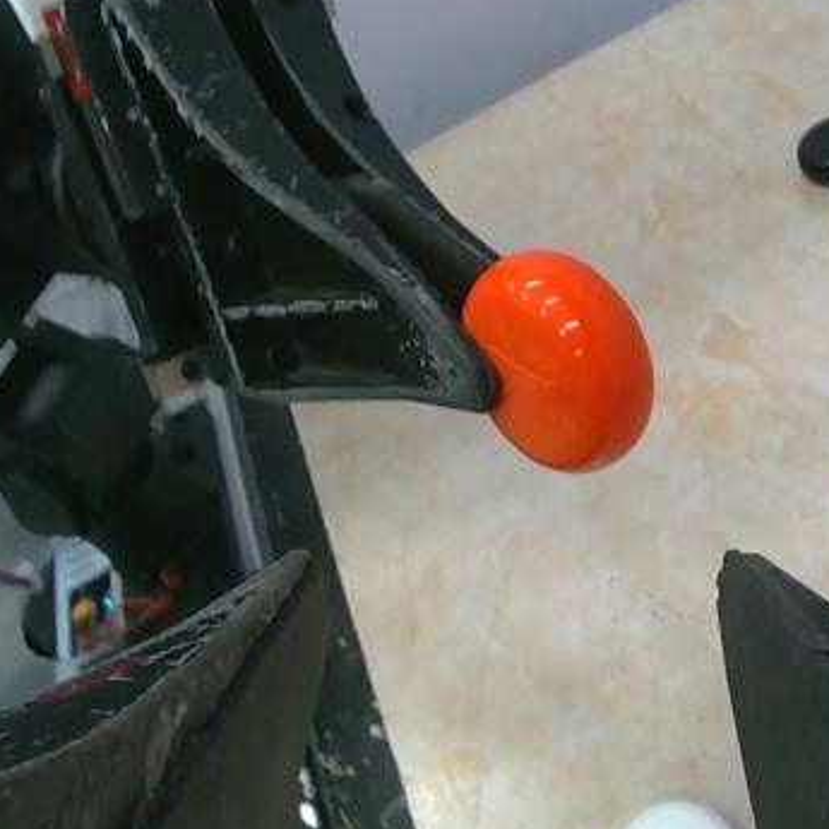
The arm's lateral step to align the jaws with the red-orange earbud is 0.7 centimetres to the right.
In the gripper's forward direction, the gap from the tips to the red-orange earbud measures 5.5 centimetres.
